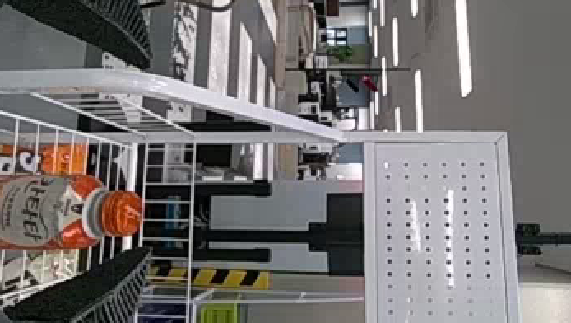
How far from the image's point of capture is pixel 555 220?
2345 millimetres

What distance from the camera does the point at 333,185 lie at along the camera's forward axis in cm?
207.2

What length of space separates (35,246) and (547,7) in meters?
3.319

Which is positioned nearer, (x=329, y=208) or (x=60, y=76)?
(x=60, y=76)

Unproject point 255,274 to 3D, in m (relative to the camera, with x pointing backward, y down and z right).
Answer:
(-2.120, 0.667, -0.174)

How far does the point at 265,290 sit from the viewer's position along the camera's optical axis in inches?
82.15

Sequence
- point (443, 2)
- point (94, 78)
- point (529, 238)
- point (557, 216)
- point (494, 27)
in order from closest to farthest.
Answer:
point (94, 78)
point (529, 238)
point (557, 216)
point (494, 27)
point (443, 2)

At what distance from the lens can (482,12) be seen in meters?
3.559

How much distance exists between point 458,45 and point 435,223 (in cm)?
438.5

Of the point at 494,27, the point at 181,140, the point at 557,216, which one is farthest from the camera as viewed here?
the point at 494,27

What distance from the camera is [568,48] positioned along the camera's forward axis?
229.8 cm

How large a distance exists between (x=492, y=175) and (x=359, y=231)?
37.79 inches

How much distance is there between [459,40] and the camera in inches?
159.22

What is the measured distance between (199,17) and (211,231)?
2269mm

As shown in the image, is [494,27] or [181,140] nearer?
[181,140]

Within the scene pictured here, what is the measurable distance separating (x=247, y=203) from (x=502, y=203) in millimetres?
1764

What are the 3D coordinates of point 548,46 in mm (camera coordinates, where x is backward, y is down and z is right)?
(-2504, -829, 1907)

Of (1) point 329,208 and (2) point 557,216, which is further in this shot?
(2) point 557,216

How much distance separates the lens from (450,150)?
1.553ft

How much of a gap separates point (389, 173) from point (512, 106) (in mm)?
3073

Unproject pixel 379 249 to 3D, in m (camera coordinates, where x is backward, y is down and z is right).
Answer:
(-0.471, 0.117, 0.124)

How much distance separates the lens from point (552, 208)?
2.387 m

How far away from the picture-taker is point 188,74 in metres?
2.843
